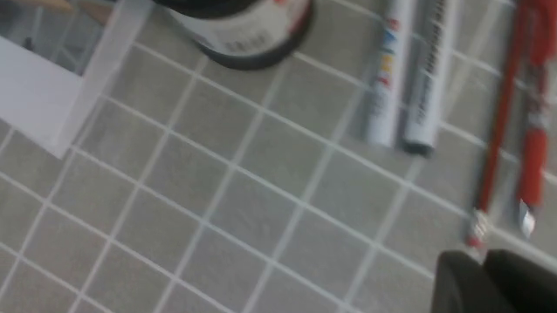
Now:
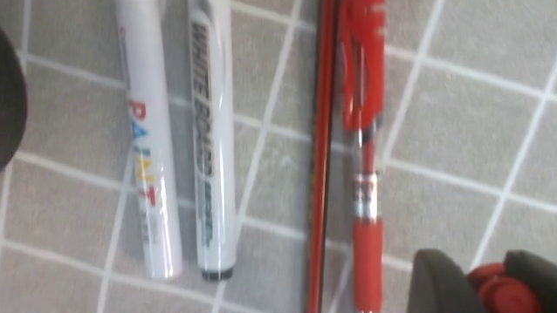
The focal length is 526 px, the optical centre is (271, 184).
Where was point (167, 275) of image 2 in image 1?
[383, 141]
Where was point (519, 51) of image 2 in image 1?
out of view
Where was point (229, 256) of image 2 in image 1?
[433, 137]
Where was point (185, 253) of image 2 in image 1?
[393, 140]
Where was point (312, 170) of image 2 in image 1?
[500, 95]
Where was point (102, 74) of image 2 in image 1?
[370, 11]
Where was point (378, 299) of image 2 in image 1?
[538, 194]
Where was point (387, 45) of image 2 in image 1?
out of view
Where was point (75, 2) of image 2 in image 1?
out of view
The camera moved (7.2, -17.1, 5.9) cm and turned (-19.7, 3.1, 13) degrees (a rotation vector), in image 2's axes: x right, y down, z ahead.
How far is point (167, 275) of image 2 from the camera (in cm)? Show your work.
Same point in image 1: (383, 141)
Lens distortion: small
Corrected for the turn = (383, 141) rotated by (19.7, -3.1, -13) degrees = (328, -76)
Parallax in y = -76 - 275 = -351 px
Pixels from centre = -76 - 184 = -260 px
Depth = (focal length * move down - pixels from centre * move ahead) / parallax = (526 * (-17.1) - (-260) * 5.9) / (-351) = (-8994.6 - (-1534)) / (-351) = -7460.6 / (-351) = 21.3 cm
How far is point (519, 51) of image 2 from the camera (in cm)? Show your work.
Same point in image 1: out of view, so can't triangulate
Estimated depth: about 19.4 cm
